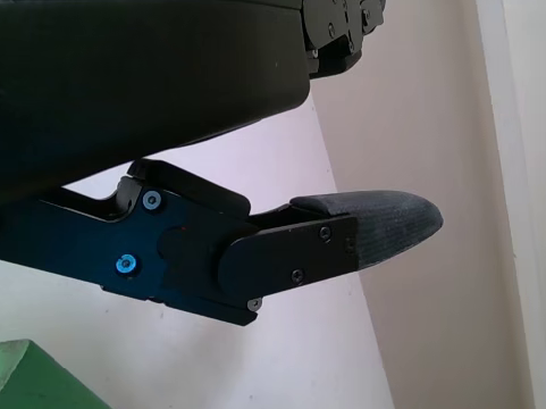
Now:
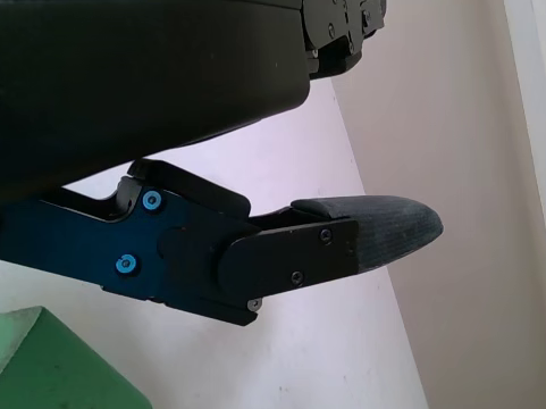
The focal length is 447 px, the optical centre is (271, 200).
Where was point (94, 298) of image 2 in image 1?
[74, 317]
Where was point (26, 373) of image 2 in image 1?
[14, 403]
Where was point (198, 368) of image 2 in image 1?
[172, 381]
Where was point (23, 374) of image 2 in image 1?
[11, 405]
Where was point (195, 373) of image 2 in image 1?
[170, 385]
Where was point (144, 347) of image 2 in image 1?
[121, 362]
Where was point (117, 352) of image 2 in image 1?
[95, 369]
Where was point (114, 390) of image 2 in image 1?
out of view
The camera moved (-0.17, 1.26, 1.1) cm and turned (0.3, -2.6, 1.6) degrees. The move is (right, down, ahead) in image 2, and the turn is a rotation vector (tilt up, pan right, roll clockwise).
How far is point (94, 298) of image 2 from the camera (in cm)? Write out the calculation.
In image 1: (74, 317)
Lens distortion: small
With the camera's turn undone = (74, 317) rotated by (-0.3, 2.6, -1.6) degrees = (101, 322)
Shift in y = 322 − 298 = 24 px
Pixels from centre = 322 − 200 = 122 px
Depth = (focal length × move down − pixels from centre × move ahead) ÷ shift = (447 × 1.26 − 122 × 1.1) ÷ 24 = (563.22 − 134.2) ÷ 24 = 429.02 ÷ 24 = 17.9 cm
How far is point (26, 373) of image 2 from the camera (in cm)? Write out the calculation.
In image 1: (14, 403)
Lens distortion: small
With the camera's turn undone = (14, 403) rotated by (-0.3, 2.6, -1.6) degrees = (45, 408)
Shift in y = 408 − 373 = 35 px
Pixels from centre = 408 − 200 = 208 px
Depth = (focal length × move down − pixels from centre × move ahead) ÷ shift = (447 × 1.26 − 208 × 1.1) ÷ 35 = (563.22 − 228.8) ÷ 35 = 334.42 ÷ 35 = 9.6 cm
